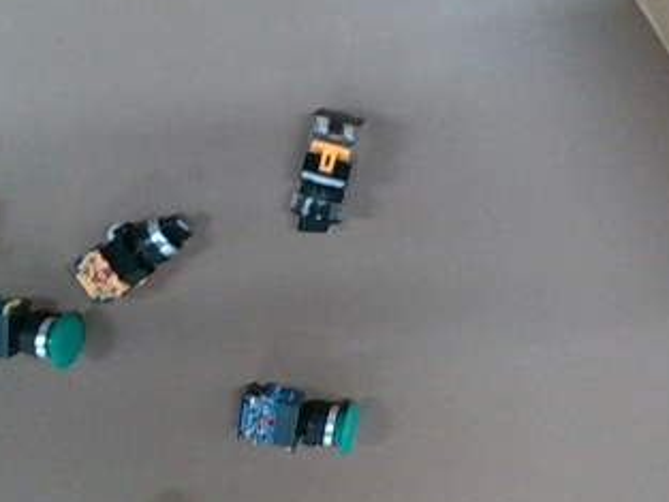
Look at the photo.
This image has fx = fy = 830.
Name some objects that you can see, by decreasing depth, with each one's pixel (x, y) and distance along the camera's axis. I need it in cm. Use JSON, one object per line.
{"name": "small electronic motor", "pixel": [270, 415], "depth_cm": 56.8}
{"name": "small electronic motor", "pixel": [129, 255], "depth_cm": 53.3}

